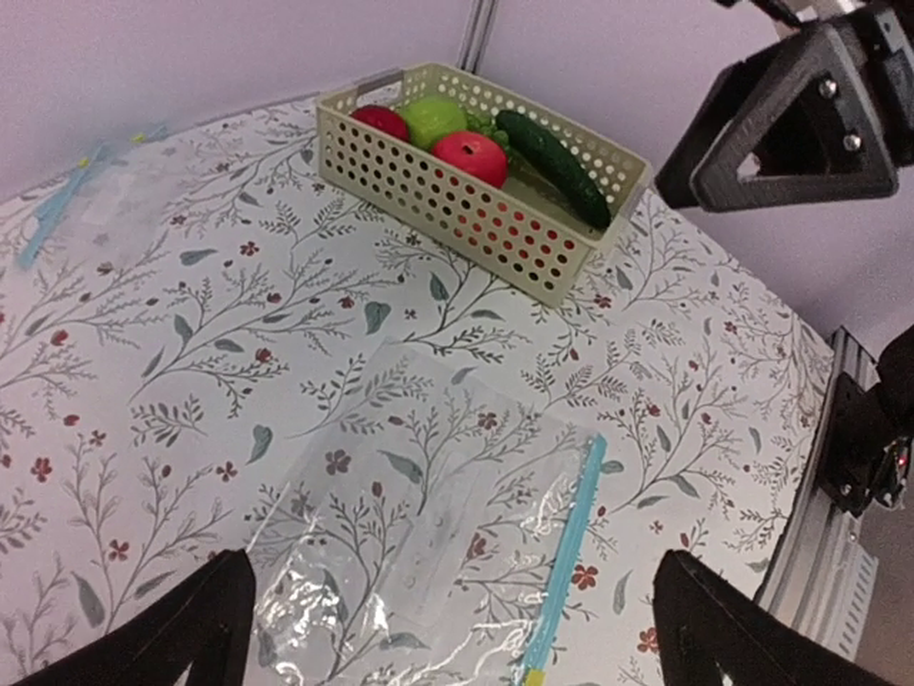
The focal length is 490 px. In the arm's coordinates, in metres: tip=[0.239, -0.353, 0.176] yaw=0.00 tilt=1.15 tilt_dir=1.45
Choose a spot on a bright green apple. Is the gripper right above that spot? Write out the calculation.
Bright green apple: pixel (433, 117)
Spot straight below the gripper: (370, 635)
Gap right in the image ≈ 0.006 m
Gap up in the image ≈ 0.431 m
Image right, in the arm's axes = (cos(yaw), sin(yaw)) = (cos(0.00), sin(0.00)) = (1.000, 0.000)
Image up, in the arm's axes = (-sin(yaw), cos(yaw)) = (0.000, 1.000)
Move = gap right × image right + gap up × image up = 0.006 × (1.000, 0.000) + 0.431 × (0.000, 1.000) = (0.006, 0.431) m
Goal = tip + move = (0.239, -0.353) + (0.006, 0.431) = (0.245, 0.078) m
Distance to move = √(0.006² + 0.431²) = 0.431 m
Lined up (within 0.02 m)? 0.431 ≥ 0.02, so no
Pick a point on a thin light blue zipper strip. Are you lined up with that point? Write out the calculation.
Thin light blue zipper strip: pixel (573, 536)
Spot straight below the gripper: (370, 635)
Gap right in the image ≈ 0.122 m
Gap up in the image ≈ 0.064 m
Image right, in the arm's axes = (cos(yaw), sin(yaw)) = (cos(0.00), sin(0.00)) = (1.000, 0.000)
Image up, in the arm's axes = (-sin(yaw), cos(yaw)) = (0.000, 1.000)
Move = gap right × image right + gap up × image up = 0.122 × (1.000, 0.000) + 0.064 × (0.000, 1.000) = (0.122, 0.064) m
Goal = tip + move = (0.239, -0.353) + (0.122, 0.064) = (0.361, -0.289) m
Distance to move = √(0.122² + 0.064²) = 0.138 m
Lined up (within 0.02 m)? 0.138 ≥ 0.02, so no
